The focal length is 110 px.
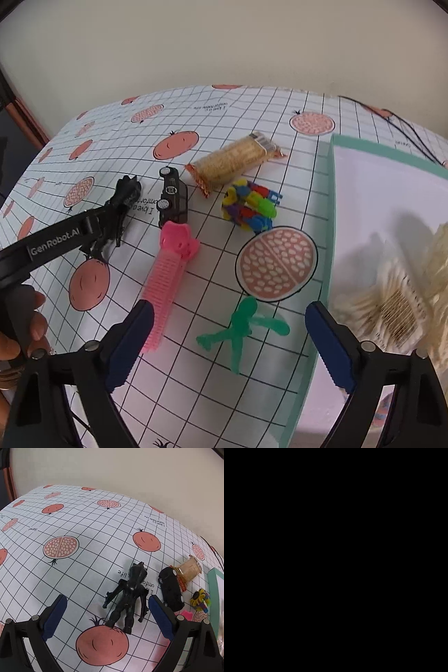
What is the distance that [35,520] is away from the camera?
0.222 meters

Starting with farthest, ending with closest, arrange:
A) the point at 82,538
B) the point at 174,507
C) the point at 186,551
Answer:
the point at 174,507, the point at 186,551, the point at 82,538

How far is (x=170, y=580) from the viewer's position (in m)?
0.147

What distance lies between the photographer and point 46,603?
0.121 metres

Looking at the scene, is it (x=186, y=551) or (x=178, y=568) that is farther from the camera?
(x=186, y=551)

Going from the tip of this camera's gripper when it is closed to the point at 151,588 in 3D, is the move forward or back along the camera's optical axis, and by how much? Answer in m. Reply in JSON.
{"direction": "forward", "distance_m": 0.033}

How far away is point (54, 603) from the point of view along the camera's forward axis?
0.081 metres

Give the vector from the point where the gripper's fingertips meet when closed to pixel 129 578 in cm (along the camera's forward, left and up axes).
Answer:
(1.5, -3.1, 1.7)

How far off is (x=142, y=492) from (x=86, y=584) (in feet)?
1.360

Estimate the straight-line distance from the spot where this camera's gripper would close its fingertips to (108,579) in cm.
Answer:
3.4

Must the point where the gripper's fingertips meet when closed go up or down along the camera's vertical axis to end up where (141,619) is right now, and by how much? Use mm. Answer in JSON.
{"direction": "down", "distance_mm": 34}

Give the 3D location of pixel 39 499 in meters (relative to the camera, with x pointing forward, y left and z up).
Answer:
(0.306, 0.295, 0.255)

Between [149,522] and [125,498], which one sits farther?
[125,498]

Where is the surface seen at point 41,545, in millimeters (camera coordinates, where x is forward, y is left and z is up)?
(178, 140, 31)

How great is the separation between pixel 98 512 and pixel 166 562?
0.211 metres

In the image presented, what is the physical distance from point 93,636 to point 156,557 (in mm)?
180

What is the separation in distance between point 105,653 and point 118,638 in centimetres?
2.7

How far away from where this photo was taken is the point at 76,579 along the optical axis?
0.151 m

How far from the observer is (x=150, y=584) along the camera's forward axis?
6.53 inches

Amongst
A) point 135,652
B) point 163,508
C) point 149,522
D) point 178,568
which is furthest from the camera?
point 163,508

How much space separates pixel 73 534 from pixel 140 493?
1.116ft

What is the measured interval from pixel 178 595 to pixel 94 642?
133 millimetres

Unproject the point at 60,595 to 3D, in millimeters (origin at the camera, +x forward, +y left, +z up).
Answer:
(96, 53, -36)

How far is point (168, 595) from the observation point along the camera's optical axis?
5.59 inches

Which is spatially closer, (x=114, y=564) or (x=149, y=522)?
(x=114, y=564)

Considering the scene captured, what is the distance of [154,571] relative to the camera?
7.15 inches

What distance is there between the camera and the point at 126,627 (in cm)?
10.5
